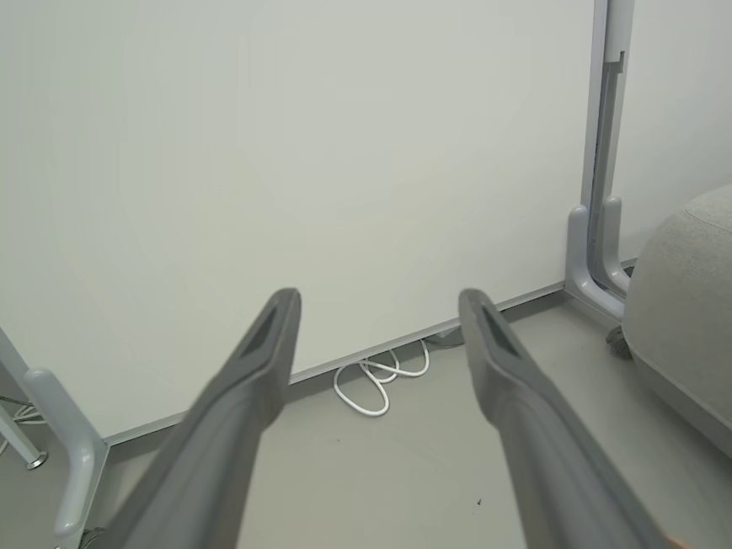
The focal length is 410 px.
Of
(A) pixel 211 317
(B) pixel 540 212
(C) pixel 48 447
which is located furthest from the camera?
(C) pixel 48 447

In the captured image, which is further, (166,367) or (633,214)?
(633,214)

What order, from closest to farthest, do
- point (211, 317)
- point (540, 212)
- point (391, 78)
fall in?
point (391, 78) → point (211, 317) → point (540, 212)

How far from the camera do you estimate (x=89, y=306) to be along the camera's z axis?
1.980ft

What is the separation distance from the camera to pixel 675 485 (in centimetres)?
52.1

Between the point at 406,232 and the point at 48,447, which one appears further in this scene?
the point at 48,447

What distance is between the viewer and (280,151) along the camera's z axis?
0.577 metres

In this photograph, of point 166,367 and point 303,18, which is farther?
point 166,367

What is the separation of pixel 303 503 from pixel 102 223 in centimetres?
48.8

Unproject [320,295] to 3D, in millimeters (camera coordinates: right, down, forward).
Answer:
(-74, 36, 696)

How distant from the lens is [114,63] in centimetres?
48.5

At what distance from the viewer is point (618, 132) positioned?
0.711 metres

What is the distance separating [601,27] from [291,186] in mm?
549

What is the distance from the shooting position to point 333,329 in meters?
0.732

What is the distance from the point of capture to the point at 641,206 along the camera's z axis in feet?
2.649

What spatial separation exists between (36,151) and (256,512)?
0.564 meters

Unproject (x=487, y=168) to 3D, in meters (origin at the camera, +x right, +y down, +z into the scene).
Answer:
(0.204, -0.177, 0.675)

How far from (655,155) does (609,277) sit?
254 millimetres

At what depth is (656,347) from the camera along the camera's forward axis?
0.538m

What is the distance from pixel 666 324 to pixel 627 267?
0.407m

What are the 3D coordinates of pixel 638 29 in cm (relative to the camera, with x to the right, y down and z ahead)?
(44.6, -40.3, 63.1)

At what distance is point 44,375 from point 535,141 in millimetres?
855

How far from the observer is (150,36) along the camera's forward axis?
18.99 inches
